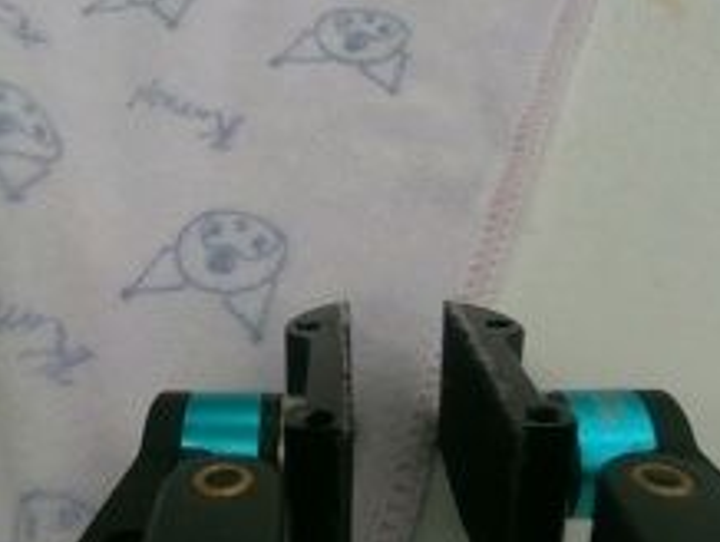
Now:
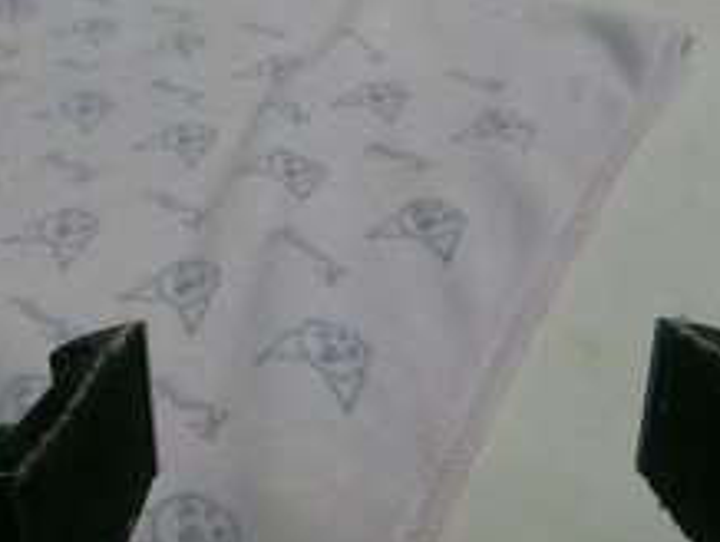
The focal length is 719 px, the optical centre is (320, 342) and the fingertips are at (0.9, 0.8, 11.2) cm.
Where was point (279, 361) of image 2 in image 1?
[300, 64]
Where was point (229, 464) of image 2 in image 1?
[258, 171]
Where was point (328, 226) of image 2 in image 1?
out of view
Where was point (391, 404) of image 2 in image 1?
[445, 78]
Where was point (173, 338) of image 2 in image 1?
[151, 38]
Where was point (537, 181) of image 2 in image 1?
out of view
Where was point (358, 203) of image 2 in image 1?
out of view
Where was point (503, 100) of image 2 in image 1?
out of view
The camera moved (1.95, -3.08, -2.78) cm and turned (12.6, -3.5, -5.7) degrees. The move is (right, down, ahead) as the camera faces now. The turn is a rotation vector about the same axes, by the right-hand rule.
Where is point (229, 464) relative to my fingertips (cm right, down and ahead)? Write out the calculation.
In image 1: (258, 171)
Lens distortion: small
Corrected for the turn = (258, 171) rotated by (-12.6, 3.5, 5.7) degrees = (312, 329)
Disparity in y = 329 − 464 = -135 px
Pixels from centre = 329 − 342 = -13 px
Depth = (focal length × move down − pixels from centre × move ahead) / disparity = (719 × (-3.08) − (-13) × (-2.78)) / (-135) = (-2214.52 − 36.14) / (-135) = -2250.66 / (-135) = 16.7 cm
Right of the camera = (x − centre x) × depth / focal length = (229 − 320) × 16.7 / 719 = -2.1 cm
Down from the camera = (y − centre y) × depth / focal length = (464 − 342) × 16.7 / 719 = 2.8 cm
Offset = (right, down, depth) − fingertips = (-2.1, 2.8, 16.7) − (0.9, 0.8, 11.2) = (-3.0, 2.0, 5.5) cm
Is that point where the fingertips would close? no
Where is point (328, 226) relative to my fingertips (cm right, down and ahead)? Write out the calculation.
In image 1: out of view, so can't triangulate
Depth ≈ 22.5 cm
Right of the camera = (x − centre x) × depth / focal length = (328 − 320) × 22.5 / 719 = 0.3 cm
Down from the camera = (y − centre y) × depth / focal length = (226 − 342) × 22.5 / 719 = -3.6 cm
Offset = (right, down, depth) − fingertips = (0.3, -3.6, 22.5) − (0.9, 0.8, 11.2) = (-0.6, -4.4, 11.3) cm
Is that point where the fingertips would close? no
